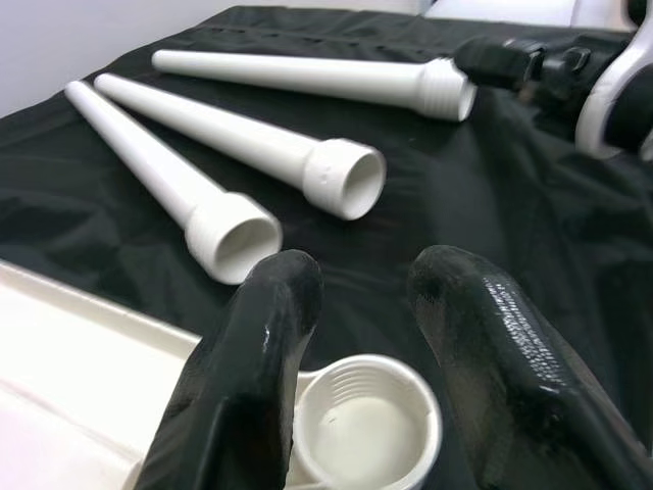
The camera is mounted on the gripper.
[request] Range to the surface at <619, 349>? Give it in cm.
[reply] 18.3
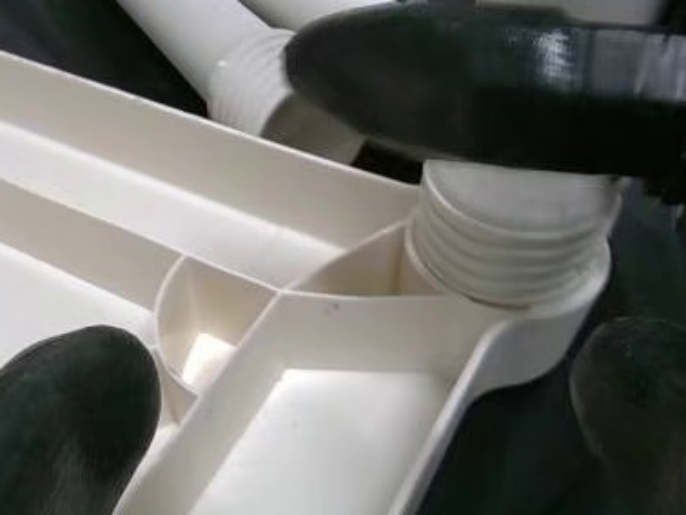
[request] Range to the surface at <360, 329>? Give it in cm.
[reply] 18.1
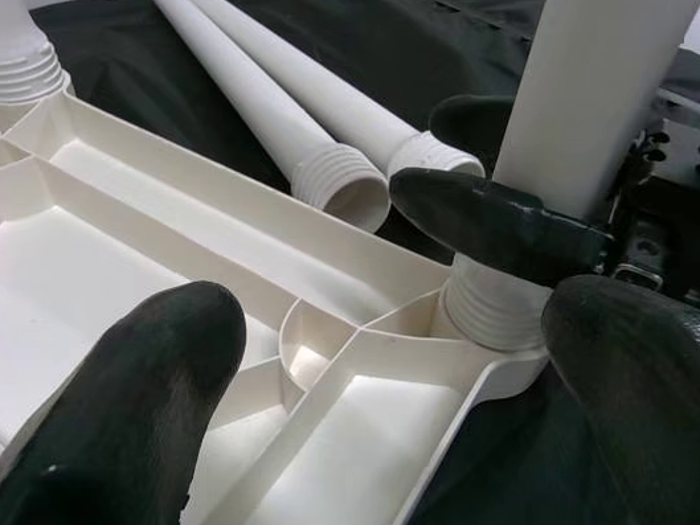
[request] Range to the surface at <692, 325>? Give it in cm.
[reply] 7.0
